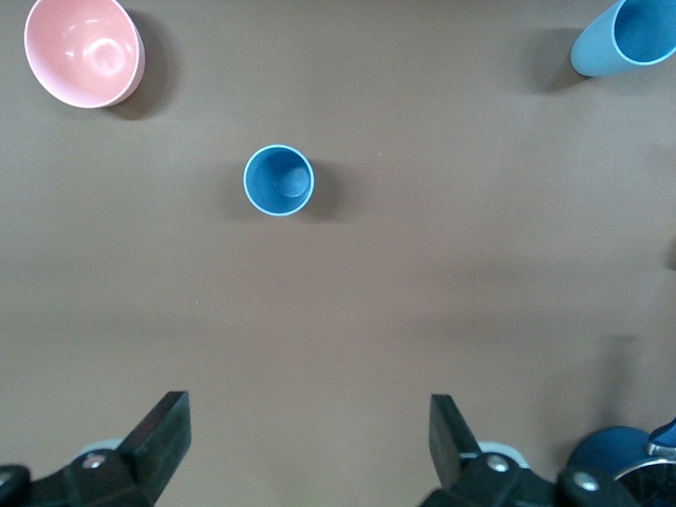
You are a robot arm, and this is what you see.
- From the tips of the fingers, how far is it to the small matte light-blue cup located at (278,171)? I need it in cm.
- 42.8 cm
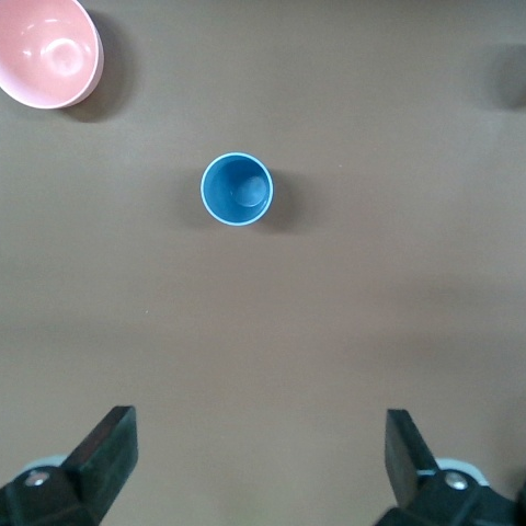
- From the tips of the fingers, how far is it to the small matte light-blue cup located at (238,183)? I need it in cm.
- 43.6 cm
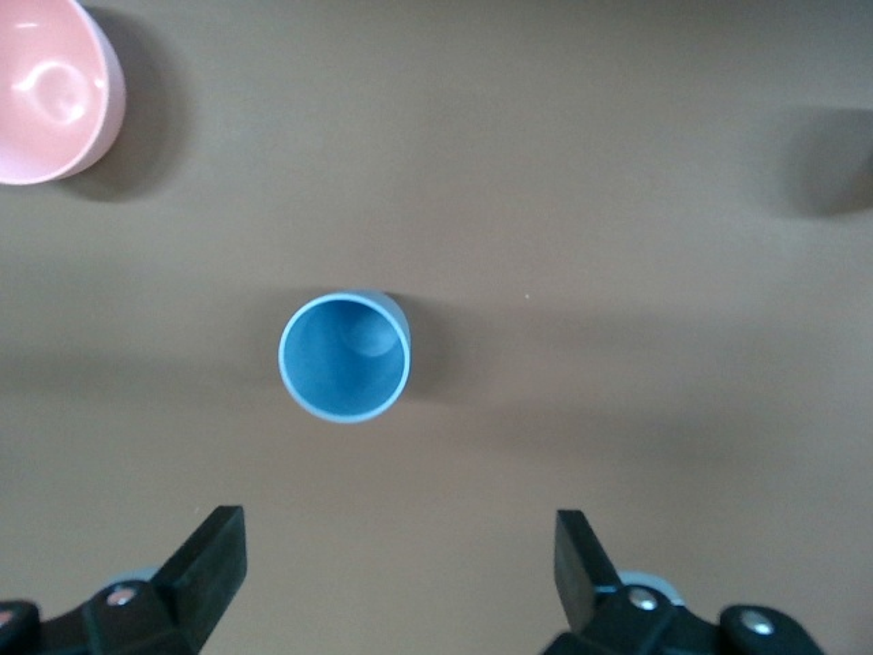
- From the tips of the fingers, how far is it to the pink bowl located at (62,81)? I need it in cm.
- 41.1 cm
